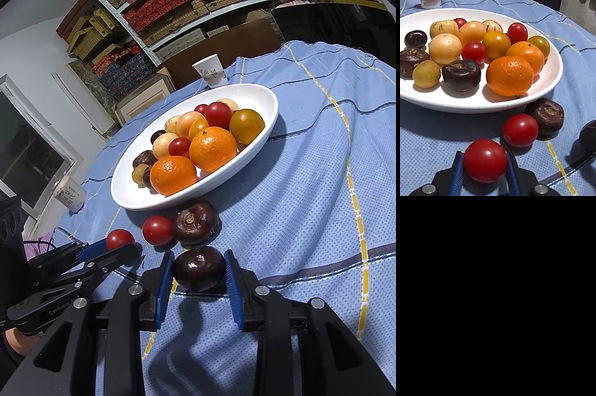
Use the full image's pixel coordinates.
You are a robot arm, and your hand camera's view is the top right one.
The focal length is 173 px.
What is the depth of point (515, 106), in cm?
13.9
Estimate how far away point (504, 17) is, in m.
0.283
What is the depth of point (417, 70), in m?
0.156
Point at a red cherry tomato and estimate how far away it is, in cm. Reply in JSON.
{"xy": [485, 159], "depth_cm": 10.3}
